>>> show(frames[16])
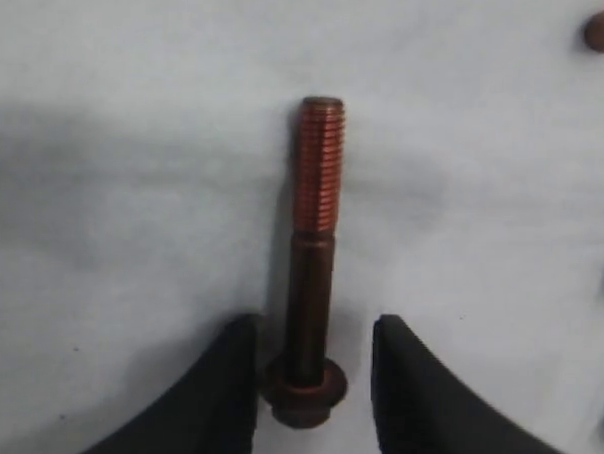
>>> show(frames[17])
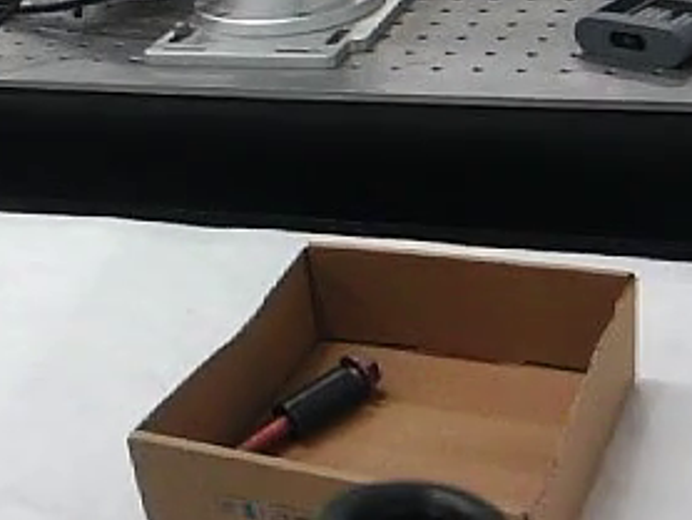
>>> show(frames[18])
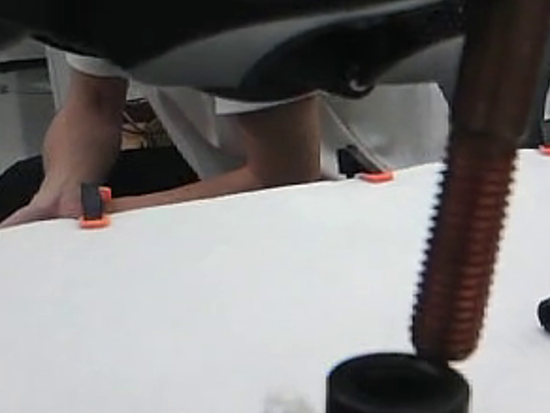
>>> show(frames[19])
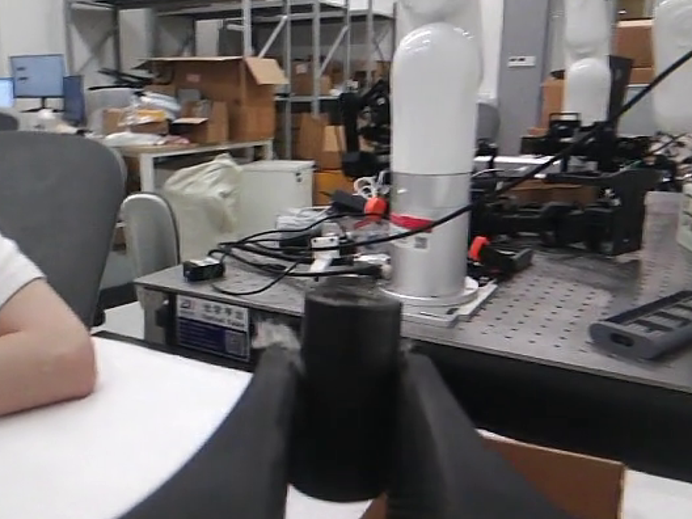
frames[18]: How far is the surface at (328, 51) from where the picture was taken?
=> 161 mm
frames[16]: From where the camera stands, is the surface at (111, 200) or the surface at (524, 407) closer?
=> the surface at (111, 200)
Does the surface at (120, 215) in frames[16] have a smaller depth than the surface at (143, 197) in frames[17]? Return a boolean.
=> true
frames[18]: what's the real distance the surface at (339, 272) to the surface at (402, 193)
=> 135 mm
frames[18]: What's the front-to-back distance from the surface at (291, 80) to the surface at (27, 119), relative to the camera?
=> 3121 mm
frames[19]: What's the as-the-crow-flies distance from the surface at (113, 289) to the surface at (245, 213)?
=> 1801 mm
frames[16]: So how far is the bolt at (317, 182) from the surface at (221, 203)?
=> 19 mm
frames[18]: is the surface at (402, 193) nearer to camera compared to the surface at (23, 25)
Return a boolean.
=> false
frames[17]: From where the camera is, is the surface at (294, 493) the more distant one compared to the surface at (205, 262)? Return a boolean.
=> false
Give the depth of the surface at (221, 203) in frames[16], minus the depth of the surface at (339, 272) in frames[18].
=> -421 mm
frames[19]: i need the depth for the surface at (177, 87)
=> 3748 mm
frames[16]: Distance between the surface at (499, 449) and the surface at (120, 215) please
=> 70 mm
